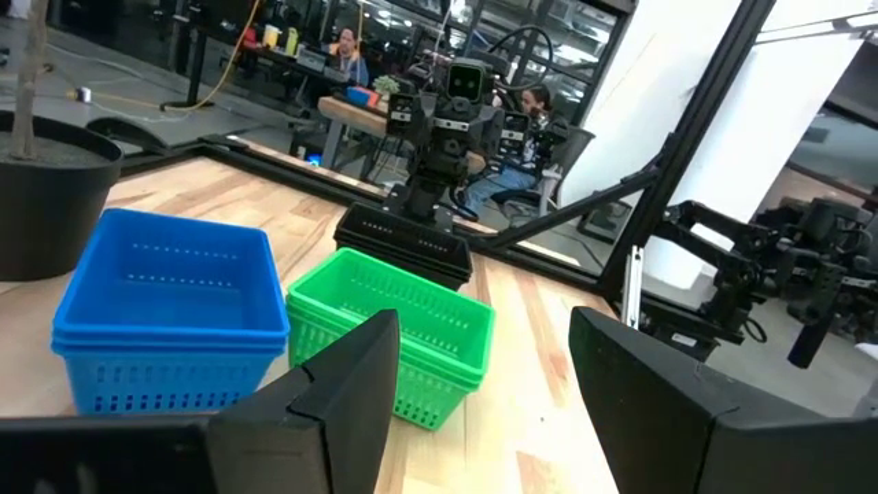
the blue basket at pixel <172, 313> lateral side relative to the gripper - left
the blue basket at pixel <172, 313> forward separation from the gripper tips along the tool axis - 20.2 cm
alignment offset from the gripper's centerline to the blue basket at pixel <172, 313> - 21.8 cm left, then 10.4 cm down
